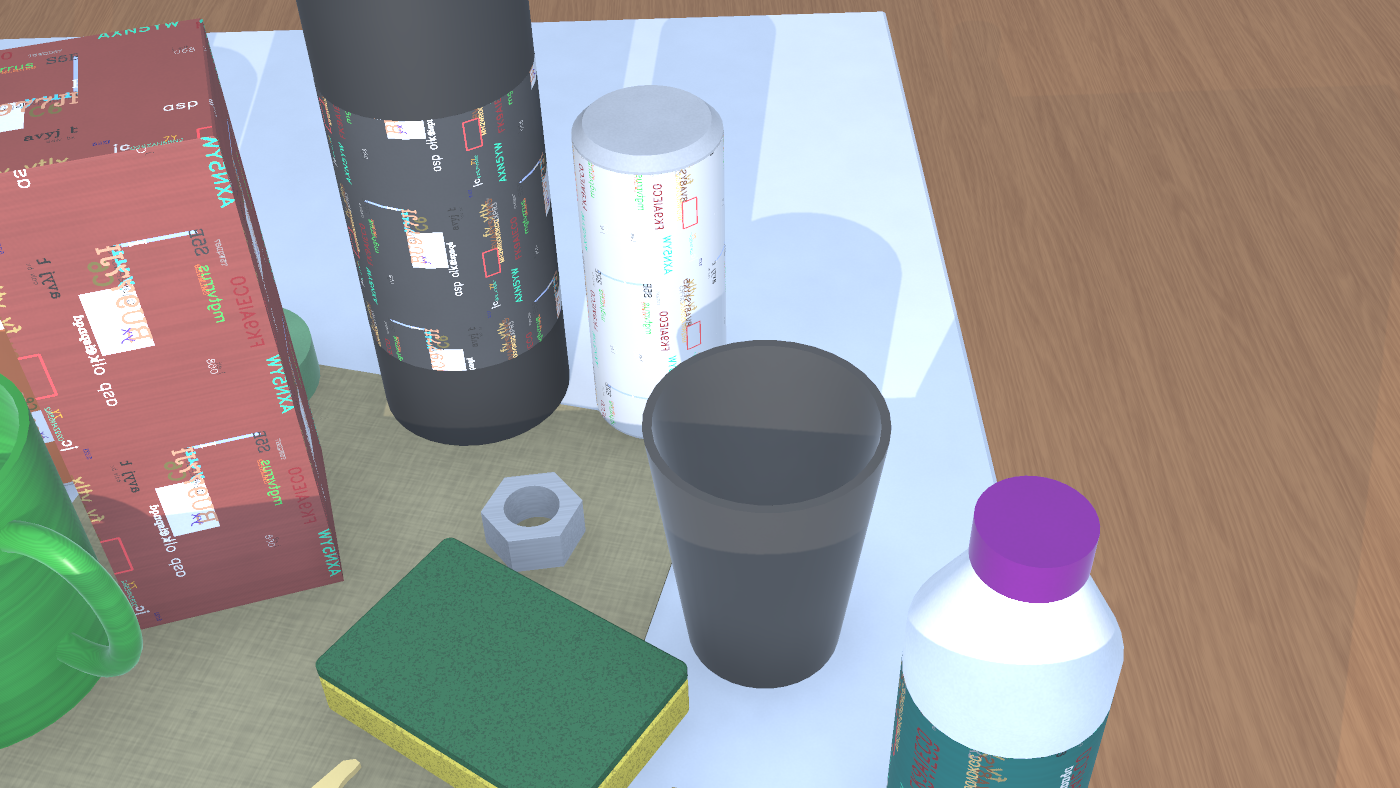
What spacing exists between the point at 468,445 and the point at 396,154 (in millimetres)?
137

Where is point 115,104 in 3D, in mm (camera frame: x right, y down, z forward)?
(-166, -82, 419)

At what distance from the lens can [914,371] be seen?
0.61 meters

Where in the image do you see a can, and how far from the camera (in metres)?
(649, 239), 0.512 metres

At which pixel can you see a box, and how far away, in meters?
(157, 323), 0.439 meters

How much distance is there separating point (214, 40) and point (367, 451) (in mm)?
360

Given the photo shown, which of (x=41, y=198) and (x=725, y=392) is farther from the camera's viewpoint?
(x=725, y=392)

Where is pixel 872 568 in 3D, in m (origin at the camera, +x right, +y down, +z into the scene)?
(0.063, 0.063, 0.535)

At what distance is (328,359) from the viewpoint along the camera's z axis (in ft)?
2.06

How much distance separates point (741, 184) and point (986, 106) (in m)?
1.61

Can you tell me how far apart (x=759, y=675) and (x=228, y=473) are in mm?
188

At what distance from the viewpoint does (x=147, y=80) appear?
428 mm

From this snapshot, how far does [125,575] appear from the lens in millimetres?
500

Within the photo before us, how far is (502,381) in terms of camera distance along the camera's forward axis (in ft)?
1.86

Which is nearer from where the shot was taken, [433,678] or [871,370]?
[433,678]

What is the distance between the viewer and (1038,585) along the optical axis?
1.144 feet

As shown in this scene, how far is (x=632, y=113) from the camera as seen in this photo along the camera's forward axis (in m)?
0.51

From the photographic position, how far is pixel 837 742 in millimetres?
481

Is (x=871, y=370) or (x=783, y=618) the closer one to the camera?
(x=783, y=618)
